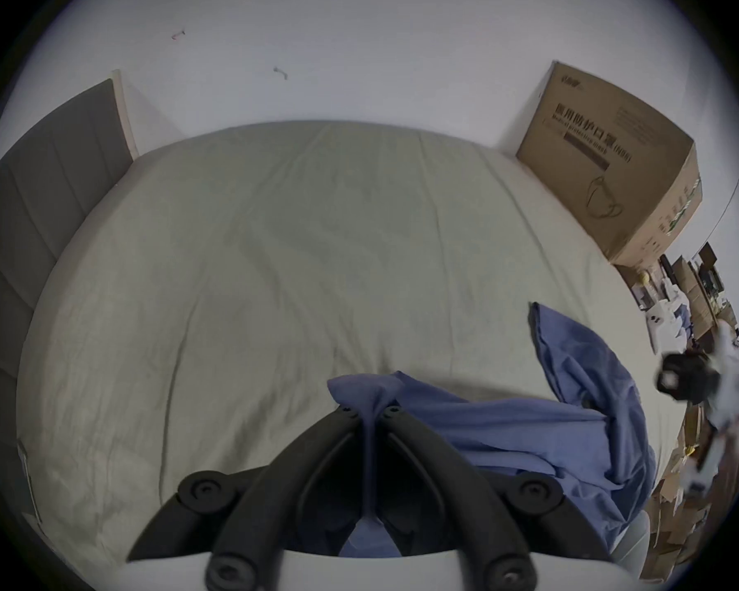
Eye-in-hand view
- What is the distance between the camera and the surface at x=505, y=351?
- 9.0 in
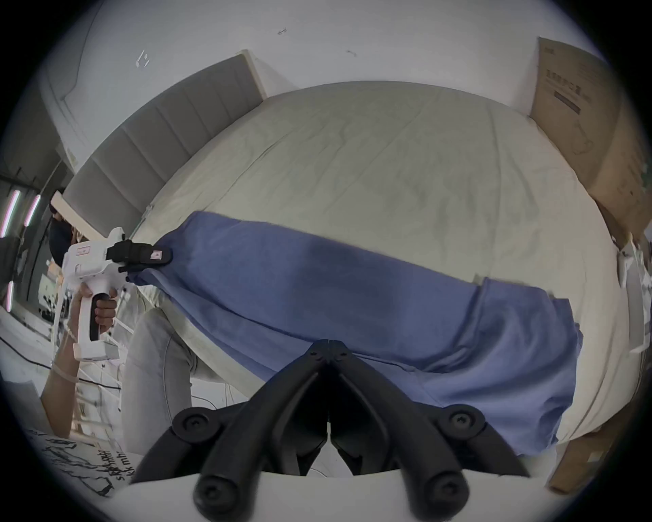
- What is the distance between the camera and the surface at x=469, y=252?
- 7.7 in
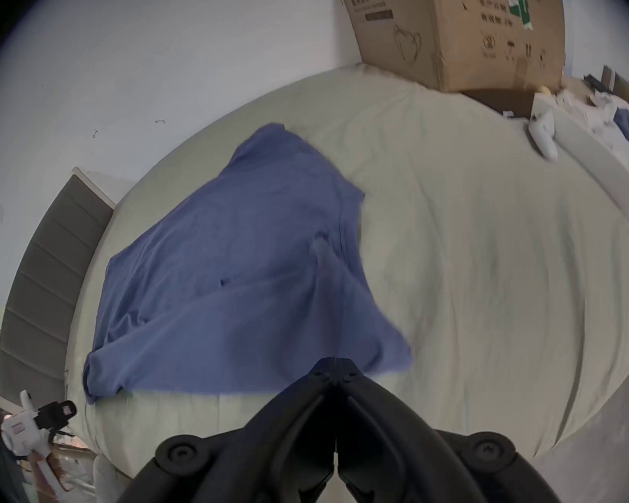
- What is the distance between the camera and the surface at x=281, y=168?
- 13.6 in
